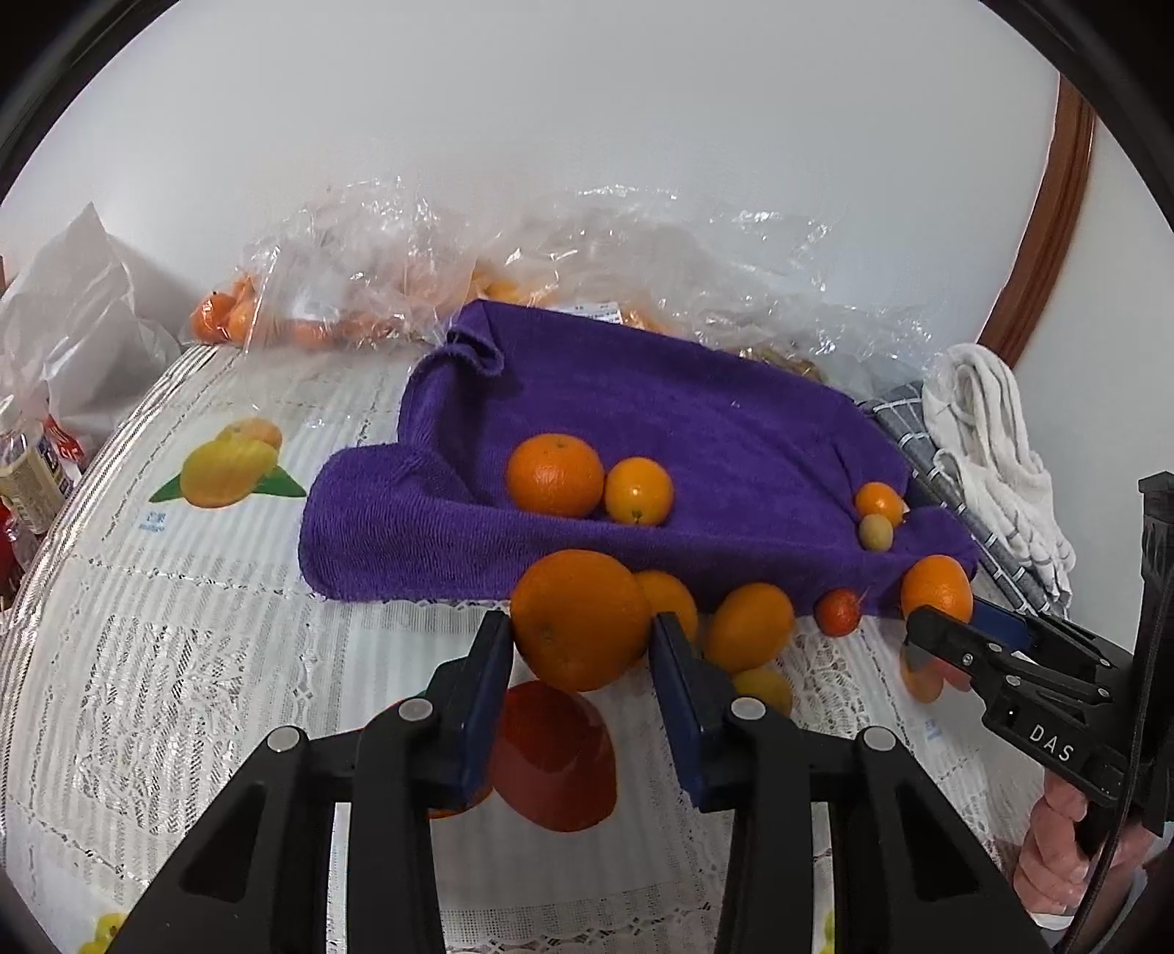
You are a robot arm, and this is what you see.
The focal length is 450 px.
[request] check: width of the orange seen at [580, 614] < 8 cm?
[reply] Yes.
